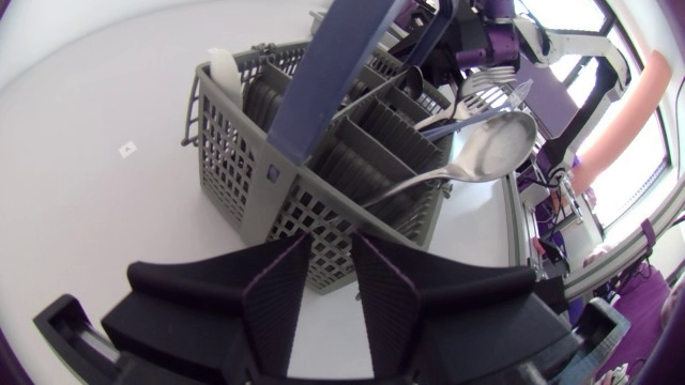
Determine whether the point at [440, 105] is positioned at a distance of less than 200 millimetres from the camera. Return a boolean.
False
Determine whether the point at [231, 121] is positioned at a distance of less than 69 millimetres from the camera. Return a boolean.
False
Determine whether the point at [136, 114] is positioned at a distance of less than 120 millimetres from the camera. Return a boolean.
False
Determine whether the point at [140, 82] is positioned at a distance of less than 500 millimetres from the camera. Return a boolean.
True
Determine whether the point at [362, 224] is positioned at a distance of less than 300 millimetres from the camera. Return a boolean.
True
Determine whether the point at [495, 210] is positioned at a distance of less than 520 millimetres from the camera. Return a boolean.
True
